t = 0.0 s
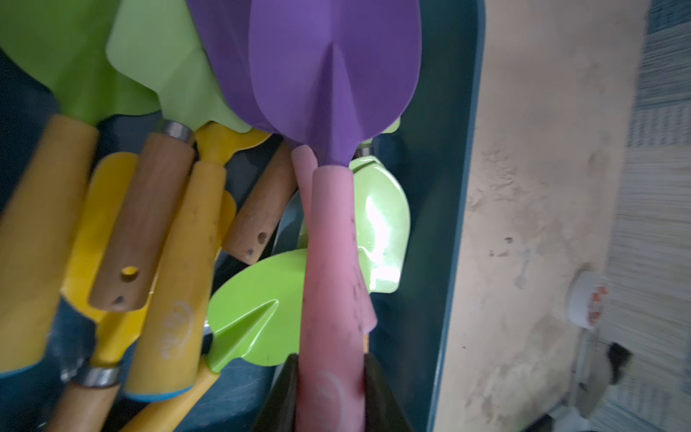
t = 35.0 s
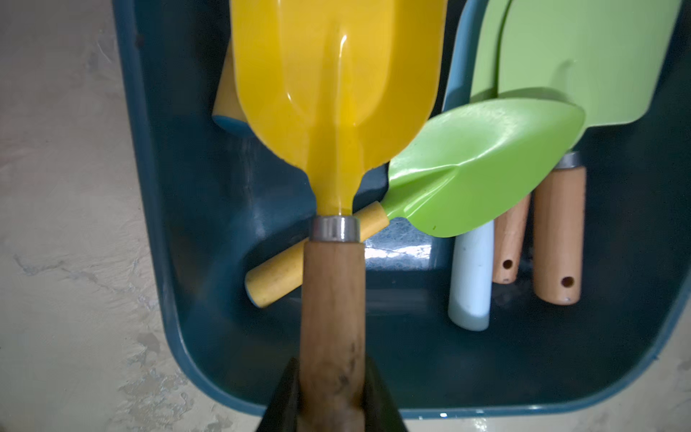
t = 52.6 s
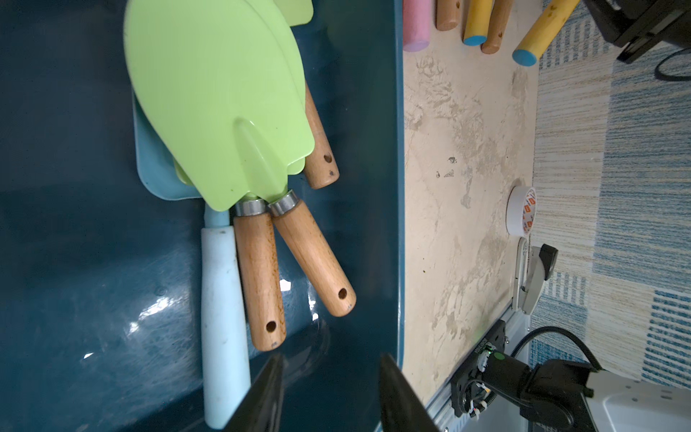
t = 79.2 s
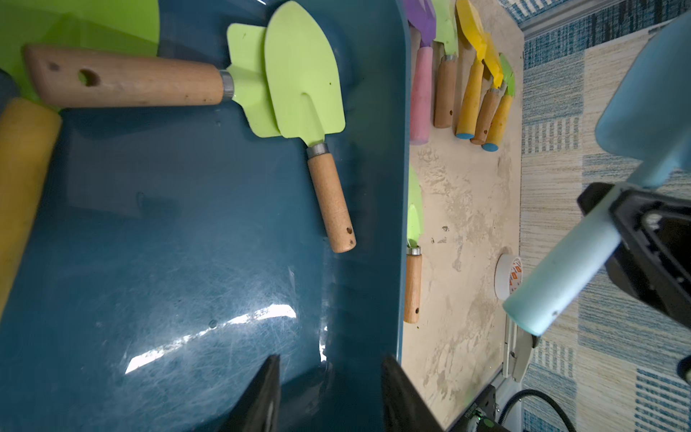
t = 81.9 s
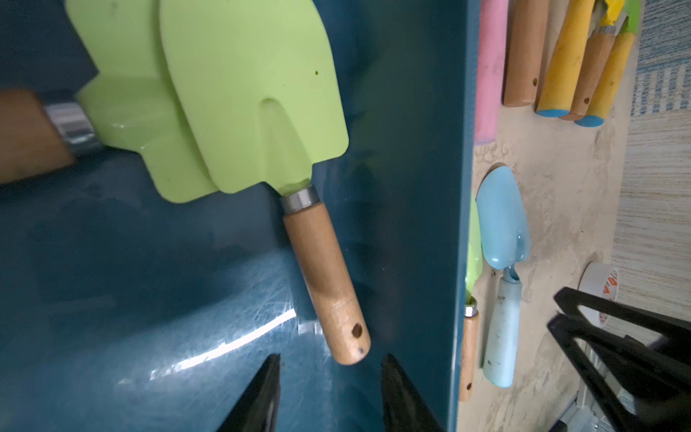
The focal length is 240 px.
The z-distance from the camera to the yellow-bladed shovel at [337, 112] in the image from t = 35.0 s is 90 mm.
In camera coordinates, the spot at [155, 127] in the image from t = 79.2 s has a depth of 144 mm.
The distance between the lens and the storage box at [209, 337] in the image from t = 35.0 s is 135 mm.
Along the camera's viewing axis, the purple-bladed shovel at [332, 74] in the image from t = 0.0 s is 100 mm out.
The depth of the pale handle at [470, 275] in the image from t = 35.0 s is 163 mm.
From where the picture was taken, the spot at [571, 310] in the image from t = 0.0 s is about 417 mm away.
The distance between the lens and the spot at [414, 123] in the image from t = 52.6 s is 254 mm.
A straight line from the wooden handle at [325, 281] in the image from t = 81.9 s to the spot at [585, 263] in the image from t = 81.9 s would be 477 mm long.
